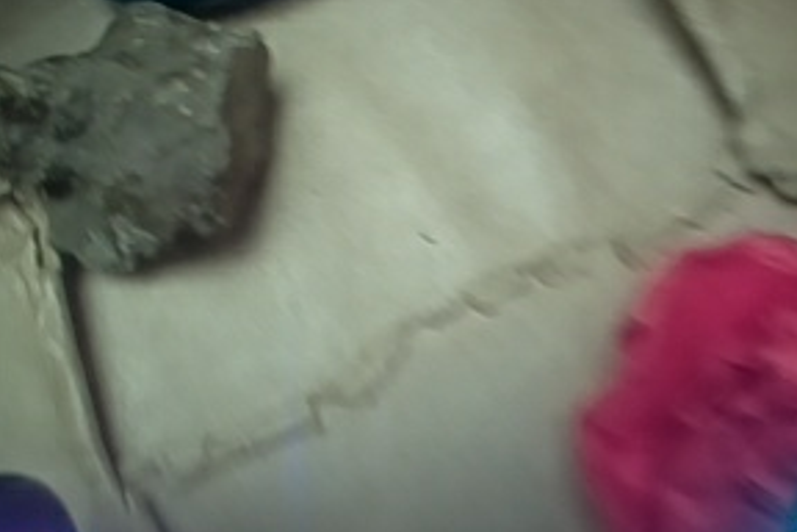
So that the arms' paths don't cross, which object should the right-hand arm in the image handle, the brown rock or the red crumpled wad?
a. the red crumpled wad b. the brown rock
a. the red crumpled wad

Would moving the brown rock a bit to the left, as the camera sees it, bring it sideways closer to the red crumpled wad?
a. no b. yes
a. no

